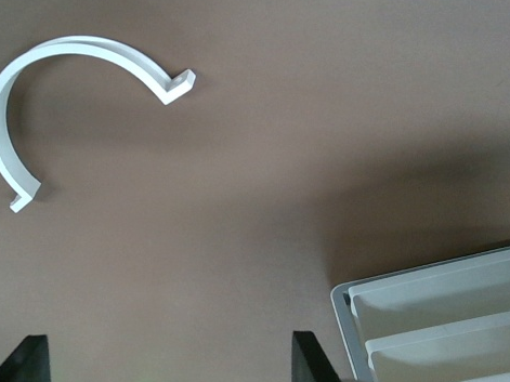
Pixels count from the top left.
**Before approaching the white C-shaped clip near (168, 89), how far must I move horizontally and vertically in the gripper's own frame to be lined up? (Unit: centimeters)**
1.3 cm left, 11.8 cm up

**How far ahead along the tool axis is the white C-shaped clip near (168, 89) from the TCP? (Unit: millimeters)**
around 156 mm

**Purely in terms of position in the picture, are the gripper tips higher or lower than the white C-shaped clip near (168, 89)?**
lower

